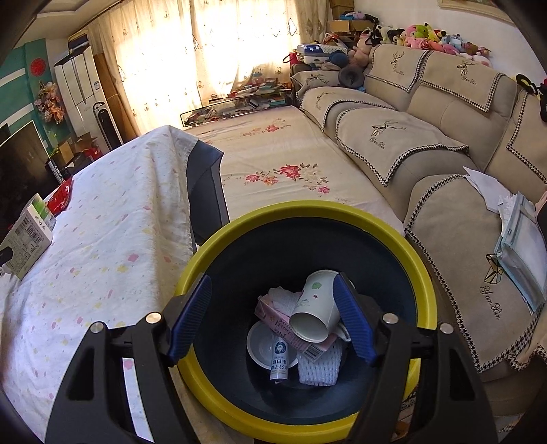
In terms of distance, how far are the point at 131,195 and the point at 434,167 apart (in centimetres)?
87.9

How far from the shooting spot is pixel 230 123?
1.865m

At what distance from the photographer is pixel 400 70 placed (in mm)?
1006

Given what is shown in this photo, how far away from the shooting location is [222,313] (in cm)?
23.5

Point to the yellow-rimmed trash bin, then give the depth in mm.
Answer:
[424,273], 146 mm

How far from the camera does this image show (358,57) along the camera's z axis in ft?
4.546

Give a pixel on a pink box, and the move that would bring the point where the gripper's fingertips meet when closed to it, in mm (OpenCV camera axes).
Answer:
(274,314), offset (2, 87, 139)

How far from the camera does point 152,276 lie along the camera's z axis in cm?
13.8

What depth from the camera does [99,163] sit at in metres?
0.291

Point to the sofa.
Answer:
(444, 113)

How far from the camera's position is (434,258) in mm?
516

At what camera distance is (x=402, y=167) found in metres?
0.661

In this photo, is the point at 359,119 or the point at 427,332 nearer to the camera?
the point at 427,332

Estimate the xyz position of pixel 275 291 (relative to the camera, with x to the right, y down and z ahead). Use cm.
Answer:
(0.6, 9.8, 29.3)

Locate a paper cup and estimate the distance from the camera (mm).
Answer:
[318, 307], 223 mm

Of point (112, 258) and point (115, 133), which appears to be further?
point (115, 133)

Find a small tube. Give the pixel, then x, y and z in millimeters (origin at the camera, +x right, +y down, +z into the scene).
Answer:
(279, 362), at (10, 187, 239)

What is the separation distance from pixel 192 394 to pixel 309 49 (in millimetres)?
2257

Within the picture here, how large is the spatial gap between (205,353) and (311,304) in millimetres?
130

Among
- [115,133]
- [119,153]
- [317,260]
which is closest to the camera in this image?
[317,260]

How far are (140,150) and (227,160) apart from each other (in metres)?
1.093

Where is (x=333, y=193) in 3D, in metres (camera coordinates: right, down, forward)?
(0.283, -0.139, 0.937)
